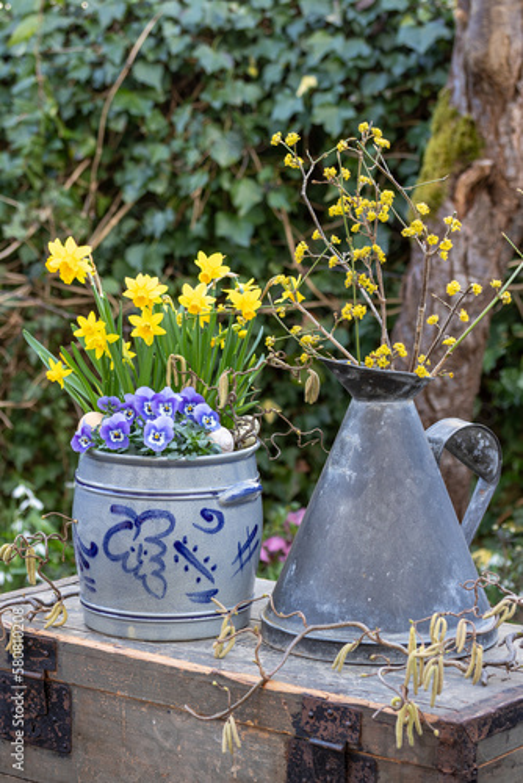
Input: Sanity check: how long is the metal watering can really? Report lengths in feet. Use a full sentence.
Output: The longest visible dimension of the metal watering can is 1.0 ft.
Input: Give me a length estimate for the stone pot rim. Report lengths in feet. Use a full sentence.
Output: At its longest, the stone pot rim measures roughly 0.6 ft.
